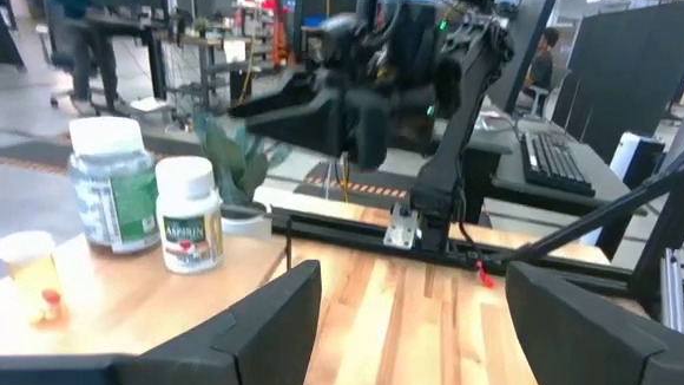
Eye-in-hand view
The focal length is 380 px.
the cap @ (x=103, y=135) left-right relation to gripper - left
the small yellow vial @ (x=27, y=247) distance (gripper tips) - 28.1 centimeters
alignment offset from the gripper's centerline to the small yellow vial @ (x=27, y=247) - left 24.4 centimeters and down 5.3 centimeters
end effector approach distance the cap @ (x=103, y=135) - 21.1 centimeters
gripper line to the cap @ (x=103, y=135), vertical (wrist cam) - up 0.8 centimeters
